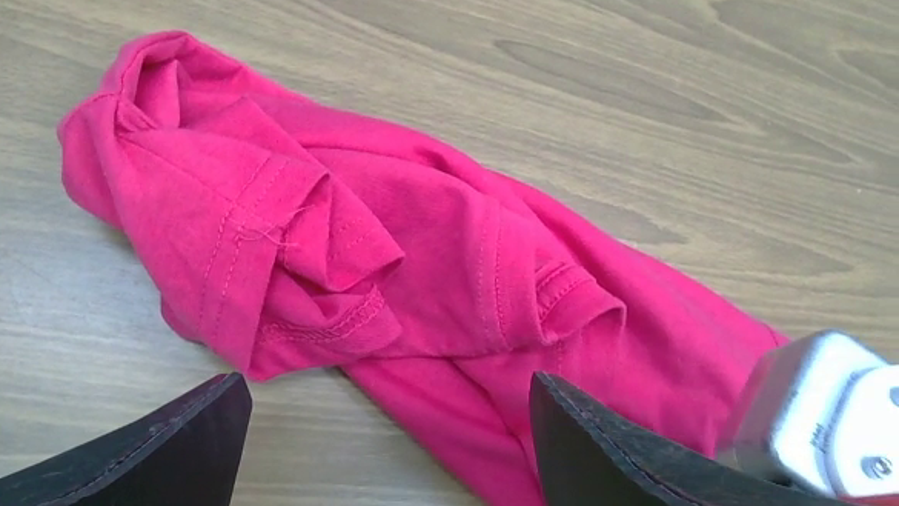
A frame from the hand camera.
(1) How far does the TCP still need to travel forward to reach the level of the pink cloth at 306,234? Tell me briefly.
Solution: The pink cloth at 306,234: 3.0 inches.
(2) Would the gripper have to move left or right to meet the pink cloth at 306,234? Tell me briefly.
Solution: Left, I think.
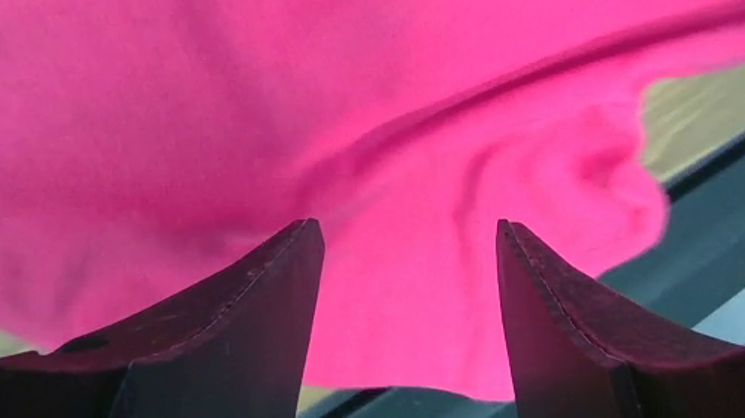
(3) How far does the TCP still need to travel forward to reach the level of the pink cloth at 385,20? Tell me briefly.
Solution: The pink cloth at 385,20: 2.5 inches.
